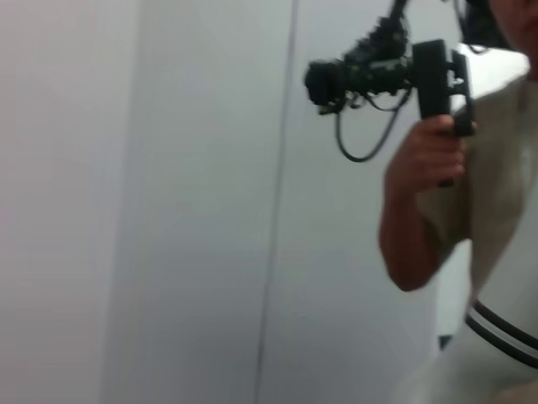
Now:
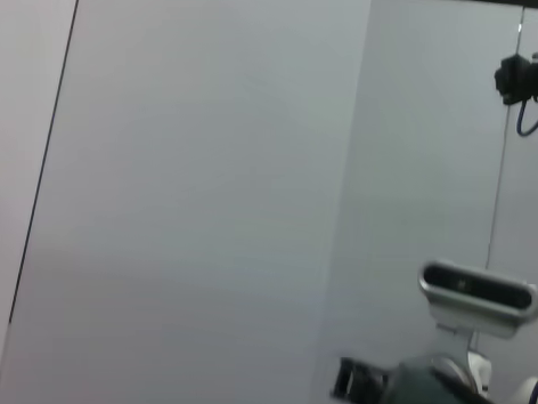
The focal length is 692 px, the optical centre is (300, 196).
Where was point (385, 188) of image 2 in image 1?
[166, 146]
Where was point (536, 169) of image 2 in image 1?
[316, 120]
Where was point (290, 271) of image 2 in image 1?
[66, 270]
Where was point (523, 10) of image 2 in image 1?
out of view
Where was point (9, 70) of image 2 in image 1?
out of view
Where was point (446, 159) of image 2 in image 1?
[228, 112]
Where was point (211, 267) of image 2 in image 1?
out of view
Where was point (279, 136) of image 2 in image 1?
[40, 111]
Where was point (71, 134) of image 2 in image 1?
out of view
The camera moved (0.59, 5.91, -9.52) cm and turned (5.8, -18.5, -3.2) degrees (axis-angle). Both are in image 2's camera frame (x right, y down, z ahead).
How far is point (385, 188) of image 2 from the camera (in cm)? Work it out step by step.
Match in image 1: (166, 146)
Lens distortion: small
Without the rotation = (166, 146) rotated by (-5.8, 18.5, 3.2) degrees = (393, 216)
Disparity in y = 216 - 188 = 28 px
Pixels from centre = 216 - 196 = 20 px
Depth = (focal length * move down - pixels from centre * move ahead) / disparity = (692 * 5.91 - 20 * (-9.52)) / 28 = (4089.72 - (-190.4)) / 28 = 4280.12 / 28 = 152.9 cm
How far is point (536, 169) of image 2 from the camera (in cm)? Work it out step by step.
Match in image 1: (316, 120)
Lens distortion: small
Without the rotation = (316, 120) rotated by (-5.8, 18.5, 3.2) degrees = (551, 196)
Disparity in y = 196 - 169 = 27 px
Pixels from centre = 196 - 196 = 0 px
Depth = (focal length * move down - pixels from centre * move ahead) / disparity = (692 * 5.91 - 0 * (-9.52)) / 27 = (4089.72 - 0) / 27 = 4089.72 / 27 = 151.5 cm
